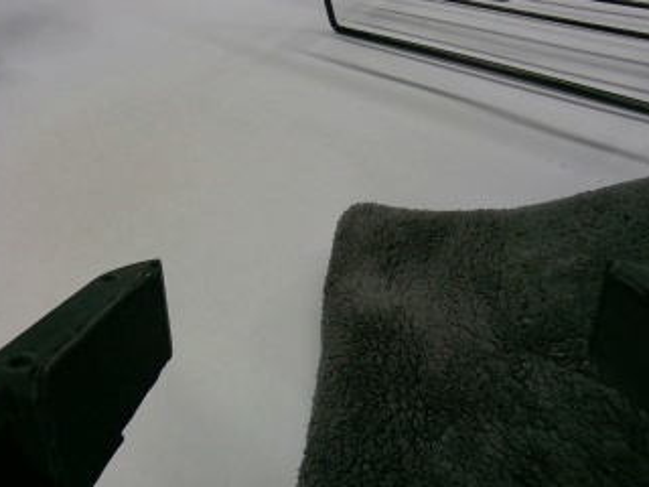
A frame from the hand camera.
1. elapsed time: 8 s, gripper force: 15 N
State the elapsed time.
8 s
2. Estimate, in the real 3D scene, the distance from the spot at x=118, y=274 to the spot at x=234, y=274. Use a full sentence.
The actual distance between the spot at x=118, y=274 and the spot at x=234, y=274 is close to 9.7 centimetres.
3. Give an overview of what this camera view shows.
A dark grey, fluffy piece of fabric lies on a pale surface at the lower right, between two black gripper fingers. Part of a black wire rack is visible at the top right.
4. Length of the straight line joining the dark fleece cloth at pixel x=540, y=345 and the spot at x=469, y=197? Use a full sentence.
The estimated distance from the spot at x=469, y=197 to the dark fleece cloth at pixel x=540, y=345 is 7.2 centimetres.
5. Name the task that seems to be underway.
Possibly picking up a cloth
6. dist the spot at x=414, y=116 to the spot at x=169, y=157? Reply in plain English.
Straight-line distance, the spot at x=414, y=116 to the spot at x=169, y=157: 13.0 centimetres.
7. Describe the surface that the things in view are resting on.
It is a smooth, plain white surface.
